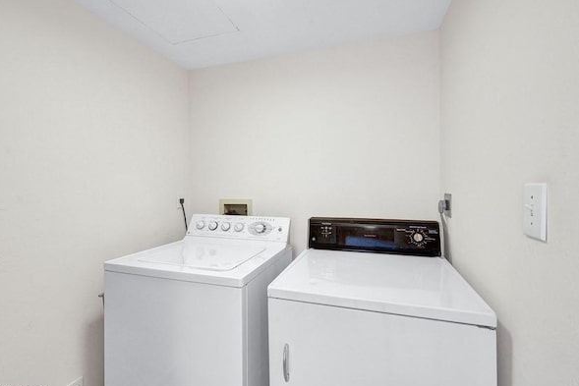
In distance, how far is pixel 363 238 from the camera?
1.44 m

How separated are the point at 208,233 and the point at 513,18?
5.69ft

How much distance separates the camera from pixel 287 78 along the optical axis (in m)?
1.72

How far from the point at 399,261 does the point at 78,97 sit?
70.0 inches

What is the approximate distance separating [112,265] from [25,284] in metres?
0.31

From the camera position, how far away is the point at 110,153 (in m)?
1.41

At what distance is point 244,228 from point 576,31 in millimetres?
1546

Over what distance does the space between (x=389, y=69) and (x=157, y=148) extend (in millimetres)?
1579

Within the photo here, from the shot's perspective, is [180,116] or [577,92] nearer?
[577,92]

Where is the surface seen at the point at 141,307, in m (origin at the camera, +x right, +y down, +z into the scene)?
(-0.64, 0.50, 1.11)

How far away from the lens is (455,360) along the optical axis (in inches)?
27.9

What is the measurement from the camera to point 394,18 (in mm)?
1329

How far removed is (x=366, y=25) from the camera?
54.7 inches

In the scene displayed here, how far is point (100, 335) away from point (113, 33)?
166 cm

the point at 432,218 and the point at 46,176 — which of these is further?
the point at 432,218

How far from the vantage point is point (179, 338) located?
1041 millimetres

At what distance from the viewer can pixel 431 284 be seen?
94cm

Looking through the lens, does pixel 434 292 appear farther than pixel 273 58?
No

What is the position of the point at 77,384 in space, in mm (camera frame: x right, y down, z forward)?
(-1034, 936, 1248)

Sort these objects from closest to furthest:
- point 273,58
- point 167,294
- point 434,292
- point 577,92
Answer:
point 577,92, point 434,292, point 167,294, point 273,58

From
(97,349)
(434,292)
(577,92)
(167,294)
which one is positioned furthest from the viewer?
(97,349)

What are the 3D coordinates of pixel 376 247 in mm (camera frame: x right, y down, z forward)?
(491, 306, 1407)

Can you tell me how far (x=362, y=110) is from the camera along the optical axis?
157 cm
